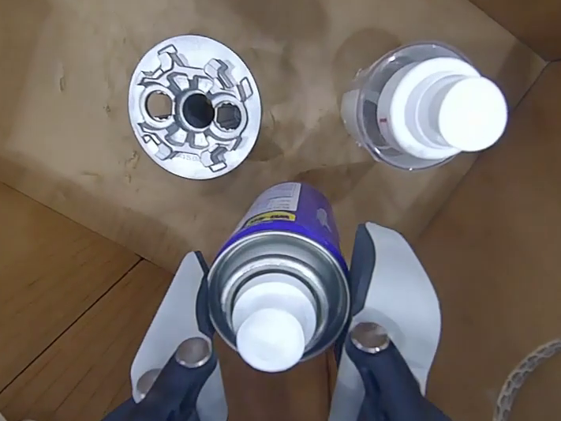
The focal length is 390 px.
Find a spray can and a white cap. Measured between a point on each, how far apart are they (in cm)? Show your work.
Spray can: pixel (278, 286), depth ≈ 9.2 cm
White cap: pixel (274, 317), depth ≈ 8.3 cm
Gap in the image plane ≈ 0.6 cm
Depth gap = 9.2 - 8.3 = 0.9 cm
Straight-line distance = √(gap in the image plane² + depth gap²) = √(0.6² + 0.9²) = 1.1 cm
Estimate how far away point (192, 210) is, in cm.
23.9
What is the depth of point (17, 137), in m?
0.23
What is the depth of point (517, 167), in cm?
18.4
